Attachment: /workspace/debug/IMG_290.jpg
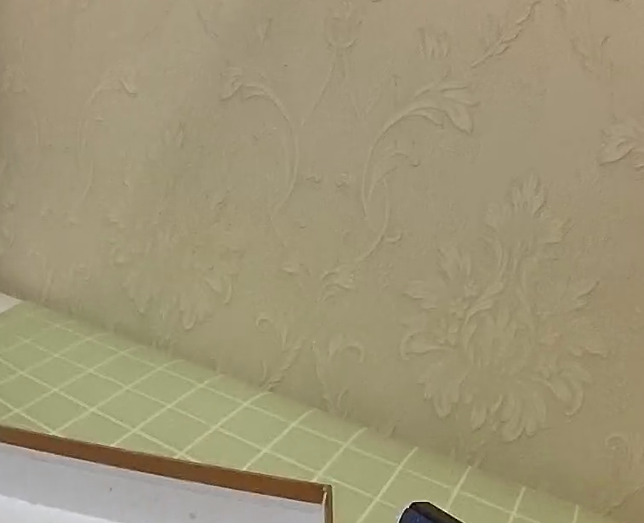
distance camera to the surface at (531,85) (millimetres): 360
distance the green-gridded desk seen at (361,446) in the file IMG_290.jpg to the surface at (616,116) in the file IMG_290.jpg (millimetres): 255
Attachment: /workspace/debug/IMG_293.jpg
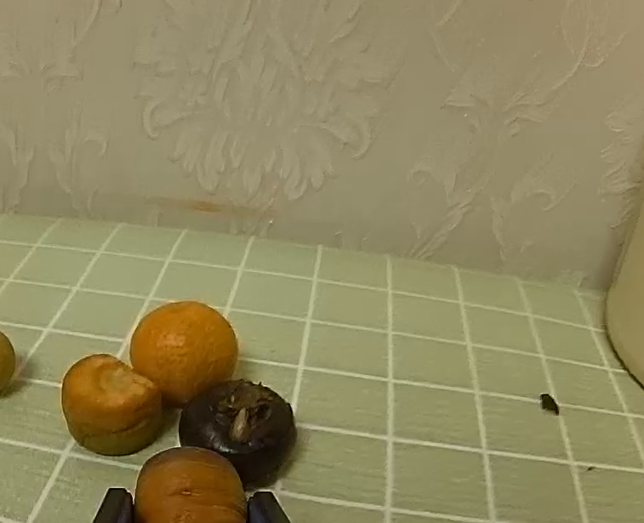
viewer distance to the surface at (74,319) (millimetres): 272
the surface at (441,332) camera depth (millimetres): 298
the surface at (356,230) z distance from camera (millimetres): 379
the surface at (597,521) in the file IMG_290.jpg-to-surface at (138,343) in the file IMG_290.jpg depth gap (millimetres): 147
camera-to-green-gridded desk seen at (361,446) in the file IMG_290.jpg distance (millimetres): 388
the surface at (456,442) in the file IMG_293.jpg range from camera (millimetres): 234
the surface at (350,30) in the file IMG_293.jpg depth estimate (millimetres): 327
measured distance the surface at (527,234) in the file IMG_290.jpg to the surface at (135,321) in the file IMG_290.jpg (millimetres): 333
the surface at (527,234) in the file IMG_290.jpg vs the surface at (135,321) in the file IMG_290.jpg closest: surface at (527,234) in the file IMG_290.jpg
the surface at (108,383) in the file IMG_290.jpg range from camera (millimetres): 422
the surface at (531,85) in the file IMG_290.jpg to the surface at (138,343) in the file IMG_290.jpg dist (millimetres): 348
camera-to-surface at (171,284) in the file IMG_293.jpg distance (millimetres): 304
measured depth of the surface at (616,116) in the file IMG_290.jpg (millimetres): 340
